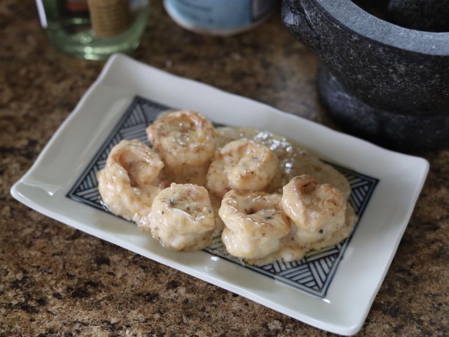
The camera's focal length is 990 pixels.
Q1. Tell me the distance from the viewpoint to the shrimp located at <131, 180>.
A1. 54.7 centimeters.

Q2. Tell me the distance from the viewpoint to the surface at <21, 130>.
A2. 60.8 centimeters.

Q3. Tell me the distance from the viewpoint to the surface at <143, 263>.
A3. 54.1 centimeters.

Q4. Tell me the distance from the viewpoint to the surface at <16, 75>.
A4. 64.2 centimeters.

